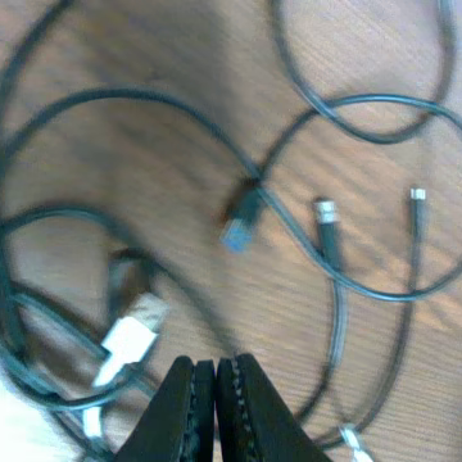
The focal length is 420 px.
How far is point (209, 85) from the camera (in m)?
0.211
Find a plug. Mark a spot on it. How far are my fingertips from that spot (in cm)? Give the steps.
Where the fingertips would meet: at (210, 380), depth ≈ 9.5 cm
Plug: at (245, 207), depth ≈ 21.2 cm
Forward = object depth − fingertip depth = 21.2 − 9.5 = 11.7 cm
Right of the fingertips ≈ 1.7 cm
Down from the fingertips ≈ -4.7 cm
Straight-line distance = √(forward² + right² + down²) = √(11.7² + 1.7² + (-4.7)²) = 12.7 cm
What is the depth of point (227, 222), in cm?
21.5
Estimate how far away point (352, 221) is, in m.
0.255
